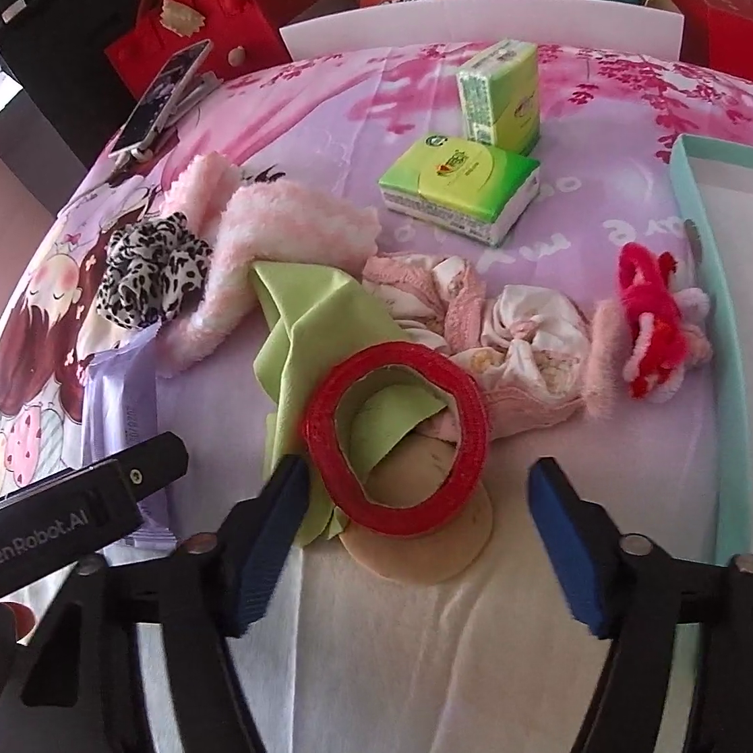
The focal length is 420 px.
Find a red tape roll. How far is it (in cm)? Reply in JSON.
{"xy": [435, 367], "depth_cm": 12.3}
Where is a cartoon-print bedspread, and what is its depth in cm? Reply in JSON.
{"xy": [330, 121], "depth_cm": 25.7}
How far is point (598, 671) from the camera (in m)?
0.095
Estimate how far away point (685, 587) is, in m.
0.061
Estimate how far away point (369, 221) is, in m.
0.177
